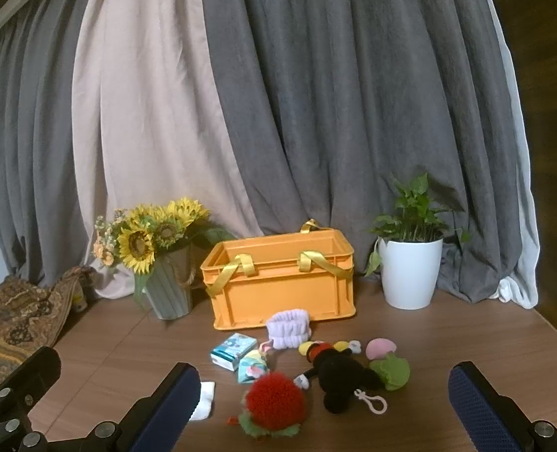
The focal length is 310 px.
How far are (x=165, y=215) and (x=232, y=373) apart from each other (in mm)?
340

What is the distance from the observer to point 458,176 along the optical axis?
567mm

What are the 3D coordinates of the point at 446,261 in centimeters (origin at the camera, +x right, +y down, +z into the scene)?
(39.7, 7.6, 64.5)

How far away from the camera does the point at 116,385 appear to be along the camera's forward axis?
444mm

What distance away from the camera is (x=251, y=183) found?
79.7 cm

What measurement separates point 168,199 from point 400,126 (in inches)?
23.19

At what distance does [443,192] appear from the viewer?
0.598 m

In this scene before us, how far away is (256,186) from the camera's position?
0.752m

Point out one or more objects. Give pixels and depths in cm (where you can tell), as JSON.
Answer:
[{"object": "small pastel pouch", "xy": [253, 366], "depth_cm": 42.3}, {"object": "folded white cloth", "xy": [203, 401]}, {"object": "lilac headband", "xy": [289, 328], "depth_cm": 50.2}, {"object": "white potted plant", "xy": [411, 260], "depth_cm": 54.3}, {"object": "pink-and-green plush", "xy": [386, 362], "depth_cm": 38.1}, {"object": "tissue pack", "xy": [232, 351], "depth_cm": 47.6}]

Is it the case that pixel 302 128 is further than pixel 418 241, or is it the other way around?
pixel 302 128

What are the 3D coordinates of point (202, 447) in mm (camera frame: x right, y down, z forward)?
(-110, 276, 311)

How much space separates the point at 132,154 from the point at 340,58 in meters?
0.551

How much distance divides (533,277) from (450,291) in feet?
0.678

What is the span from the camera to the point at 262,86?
2.104 ft

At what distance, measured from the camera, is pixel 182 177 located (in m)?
0.761

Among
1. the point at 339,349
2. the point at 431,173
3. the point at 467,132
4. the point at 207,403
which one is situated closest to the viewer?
the point at 207,403

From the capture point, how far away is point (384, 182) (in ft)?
2.424

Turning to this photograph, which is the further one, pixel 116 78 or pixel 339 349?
pixel 116 78
